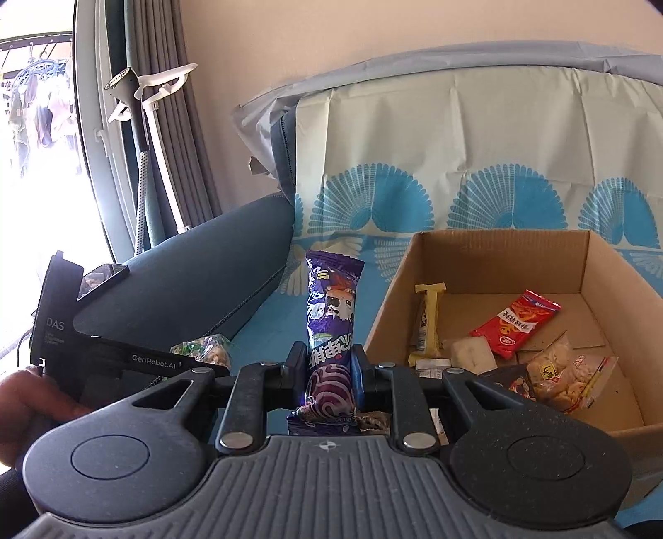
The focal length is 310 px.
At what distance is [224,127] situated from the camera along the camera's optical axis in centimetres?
99.1

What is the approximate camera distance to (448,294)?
1.481 feet

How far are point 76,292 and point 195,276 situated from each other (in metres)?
0.276

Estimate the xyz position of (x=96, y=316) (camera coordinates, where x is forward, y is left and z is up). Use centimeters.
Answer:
(30.9, 29.4, -4.8)

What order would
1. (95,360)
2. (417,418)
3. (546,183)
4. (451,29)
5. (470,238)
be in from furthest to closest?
(451,29), (546,183), (470,238), (95,360), (417,418)

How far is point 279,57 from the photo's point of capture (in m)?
0.805

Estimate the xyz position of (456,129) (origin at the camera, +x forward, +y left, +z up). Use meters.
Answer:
(0.566, -0.271, 0.315)

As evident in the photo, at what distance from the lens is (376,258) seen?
61.3cm

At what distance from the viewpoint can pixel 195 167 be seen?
1.011m

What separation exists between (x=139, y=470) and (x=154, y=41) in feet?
4.153

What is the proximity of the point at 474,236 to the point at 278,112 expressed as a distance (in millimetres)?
617

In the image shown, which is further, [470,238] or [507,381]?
[470,238]

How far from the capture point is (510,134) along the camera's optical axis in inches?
20.58

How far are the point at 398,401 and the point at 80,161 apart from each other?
1.302 metres

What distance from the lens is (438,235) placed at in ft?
1.374

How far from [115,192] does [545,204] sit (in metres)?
1.352

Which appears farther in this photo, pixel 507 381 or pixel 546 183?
pixel 546 183

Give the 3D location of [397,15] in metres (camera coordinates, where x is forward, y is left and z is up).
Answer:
(0.628, -0.195, 0.748)

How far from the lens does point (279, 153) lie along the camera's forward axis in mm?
746

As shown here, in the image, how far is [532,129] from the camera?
1.647ft

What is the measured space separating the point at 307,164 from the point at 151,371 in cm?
60.7

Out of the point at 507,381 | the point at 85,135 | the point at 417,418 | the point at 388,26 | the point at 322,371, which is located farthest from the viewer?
the point at 85,135

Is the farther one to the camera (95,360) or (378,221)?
(378,221)
